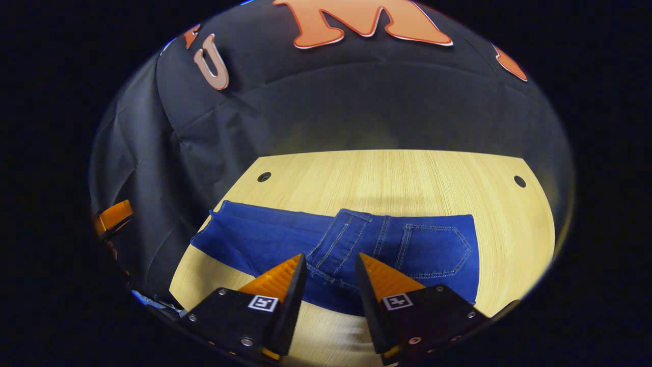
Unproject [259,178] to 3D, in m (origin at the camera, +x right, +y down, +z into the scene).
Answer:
(-0.240, -0.039, 0.548)

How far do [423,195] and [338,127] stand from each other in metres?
0.311

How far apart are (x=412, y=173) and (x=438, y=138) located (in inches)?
6.20

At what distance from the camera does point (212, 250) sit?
1.027 feet

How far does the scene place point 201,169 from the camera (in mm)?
637

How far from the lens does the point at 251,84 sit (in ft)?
1.157

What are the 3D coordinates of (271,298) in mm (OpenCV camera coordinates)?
(-30, 68, 65)

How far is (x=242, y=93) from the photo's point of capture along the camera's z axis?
1.255 feet

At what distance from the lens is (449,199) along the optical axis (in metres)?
0.297

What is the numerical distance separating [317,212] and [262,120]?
1.260 feet

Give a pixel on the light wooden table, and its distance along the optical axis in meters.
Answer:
(397,173), 0.408 meters

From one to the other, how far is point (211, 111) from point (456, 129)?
82.7 centimetres

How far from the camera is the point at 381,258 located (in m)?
0.222

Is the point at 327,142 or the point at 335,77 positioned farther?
the point at 327,142

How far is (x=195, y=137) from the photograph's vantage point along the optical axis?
50.8 centimetres

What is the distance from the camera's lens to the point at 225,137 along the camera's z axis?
0.545 meters

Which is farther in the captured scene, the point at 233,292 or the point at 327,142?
the point at 327,142

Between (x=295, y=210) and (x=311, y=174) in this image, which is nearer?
(x=295, y=210)
